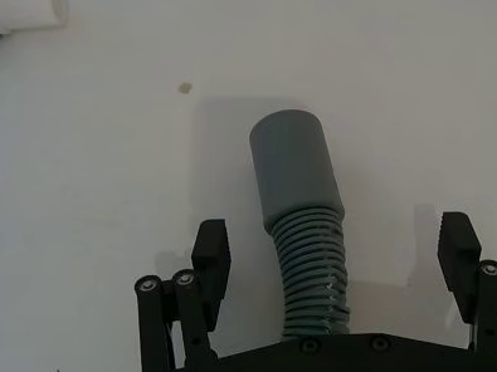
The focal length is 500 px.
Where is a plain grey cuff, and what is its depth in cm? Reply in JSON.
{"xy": [291, 162], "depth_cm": 15.6}
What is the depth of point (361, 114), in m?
0.200
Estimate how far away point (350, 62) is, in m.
0.211
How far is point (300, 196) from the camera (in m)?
0.149
